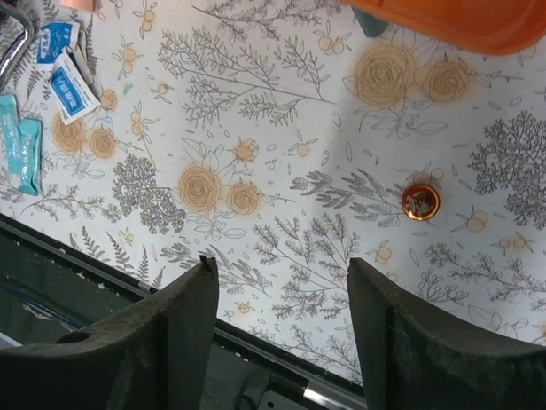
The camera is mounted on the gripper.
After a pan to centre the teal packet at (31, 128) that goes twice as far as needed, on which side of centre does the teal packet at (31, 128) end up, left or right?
right
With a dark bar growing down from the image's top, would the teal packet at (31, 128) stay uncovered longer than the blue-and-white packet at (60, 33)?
yes
